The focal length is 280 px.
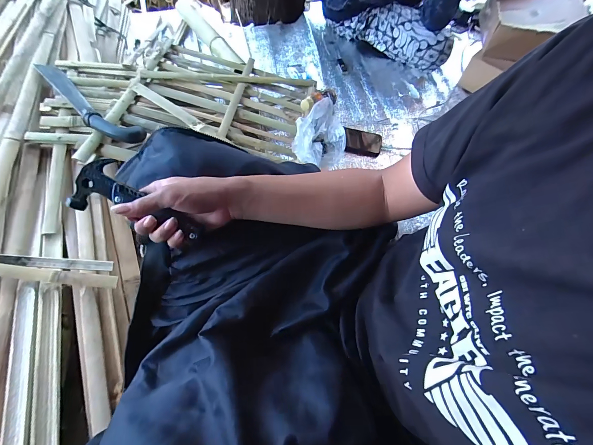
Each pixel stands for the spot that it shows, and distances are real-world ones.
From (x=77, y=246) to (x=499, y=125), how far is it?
704 millimetres

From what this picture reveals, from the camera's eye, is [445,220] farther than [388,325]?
No

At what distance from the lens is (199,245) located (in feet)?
1.302

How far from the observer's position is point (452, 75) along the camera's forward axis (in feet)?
3.976

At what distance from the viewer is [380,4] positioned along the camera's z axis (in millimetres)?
992

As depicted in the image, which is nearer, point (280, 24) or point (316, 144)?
point (316, 144)

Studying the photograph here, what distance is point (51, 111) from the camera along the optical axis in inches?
25.78

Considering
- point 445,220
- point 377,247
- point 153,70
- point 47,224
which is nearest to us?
point 445,220

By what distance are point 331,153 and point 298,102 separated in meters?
0.218

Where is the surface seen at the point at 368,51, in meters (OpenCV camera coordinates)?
(0.270, -0.643, 1.063)

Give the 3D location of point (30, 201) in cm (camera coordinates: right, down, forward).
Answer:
(-54.1, -4.2, 57.4)

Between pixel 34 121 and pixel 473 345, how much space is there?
35.04 inches

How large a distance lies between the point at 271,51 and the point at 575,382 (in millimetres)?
1146

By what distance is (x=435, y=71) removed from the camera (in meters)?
1.010

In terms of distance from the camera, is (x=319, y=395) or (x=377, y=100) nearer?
(x=319, y=395)

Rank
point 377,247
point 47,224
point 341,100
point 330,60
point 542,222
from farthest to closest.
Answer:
point 330,60, point 341,100, point 47,224, point 377,247, point 542,222

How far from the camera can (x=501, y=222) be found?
0.230 metres

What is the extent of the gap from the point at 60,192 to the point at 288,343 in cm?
58.3

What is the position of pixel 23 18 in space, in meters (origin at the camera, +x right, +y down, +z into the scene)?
(-0.720, -0.540, 0.747)

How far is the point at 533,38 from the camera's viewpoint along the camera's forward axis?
0.847m

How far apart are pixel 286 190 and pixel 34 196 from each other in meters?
0.559

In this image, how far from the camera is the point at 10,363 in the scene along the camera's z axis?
44.3 centimetres

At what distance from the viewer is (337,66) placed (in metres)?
1.017
